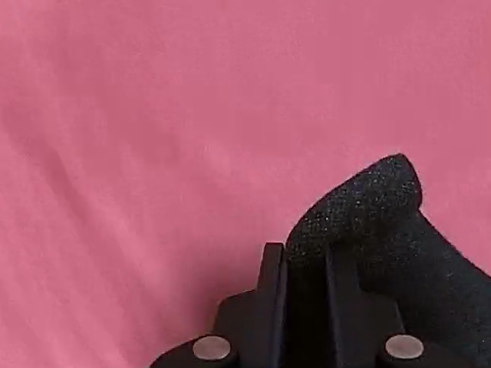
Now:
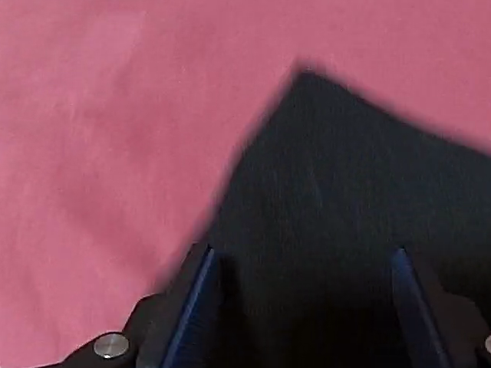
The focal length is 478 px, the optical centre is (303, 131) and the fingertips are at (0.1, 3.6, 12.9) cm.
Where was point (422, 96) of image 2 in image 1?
[312, 80]
